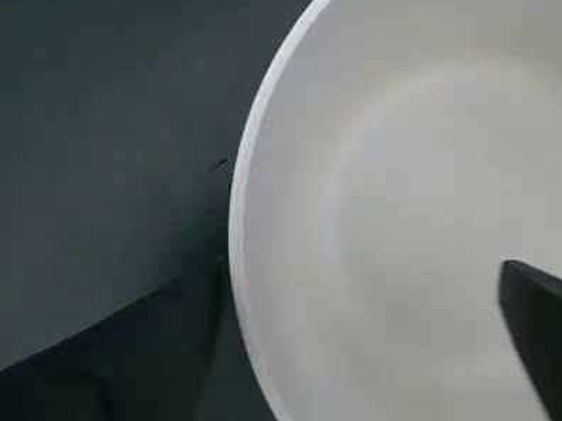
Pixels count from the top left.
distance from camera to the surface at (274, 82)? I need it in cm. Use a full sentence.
The camera's distance to the surface at (274, 82) comes out to 10.5 centimeters.

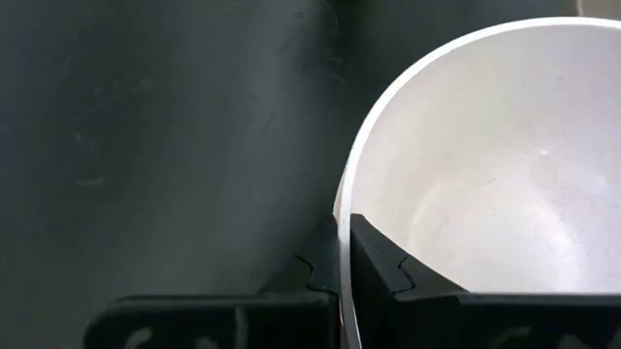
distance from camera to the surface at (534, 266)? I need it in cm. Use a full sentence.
The camera's distance to the surface at (534, 266) comes out to 14.9 centimeters.

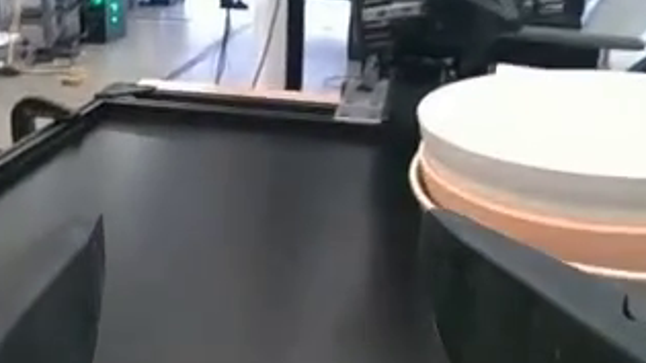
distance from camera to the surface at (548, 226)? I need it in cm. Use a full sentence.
The camera's distance to the surface at (548, 226) comes out to 27.3 centimeters.

